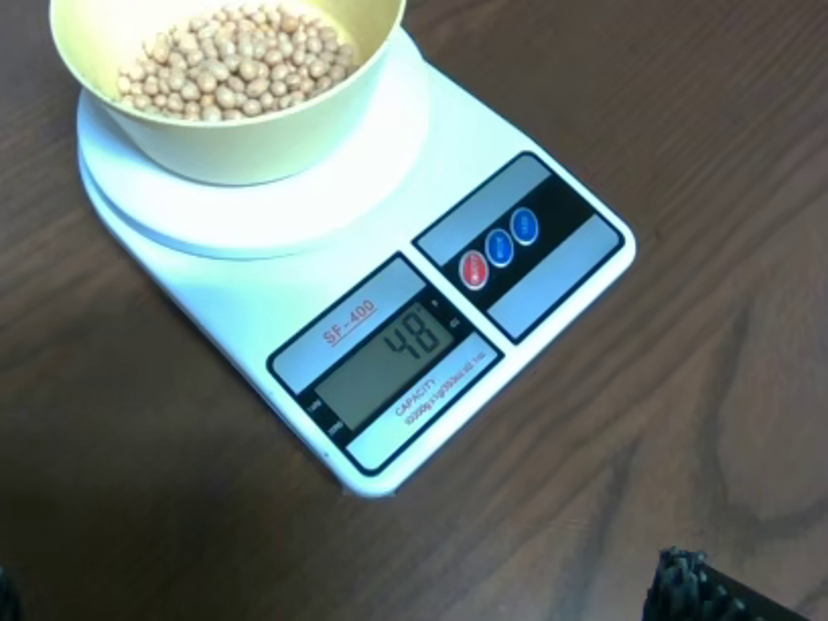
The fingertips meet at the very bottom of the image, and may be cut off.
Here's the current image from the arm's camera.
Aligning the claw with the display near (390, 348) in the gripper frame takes 0.8 inches to the right and 1.0 inches down.
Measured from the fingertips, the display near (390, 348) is 5.8 inches away.
